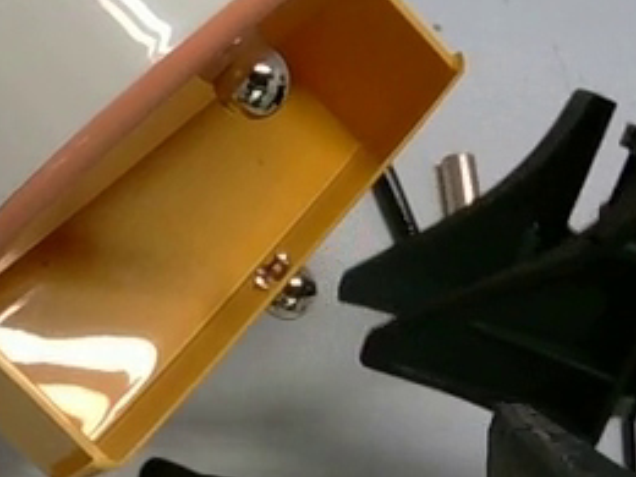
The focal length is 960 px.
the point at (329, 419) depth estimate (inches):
20.2
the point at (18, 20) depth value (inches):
8.9
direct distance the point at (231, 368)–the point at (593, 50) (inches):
15.4
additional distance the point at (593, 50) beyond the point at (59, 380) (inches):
15.0
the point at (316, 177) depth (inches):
16.9
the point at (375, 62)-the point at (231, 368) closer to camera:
point at (375, 62)
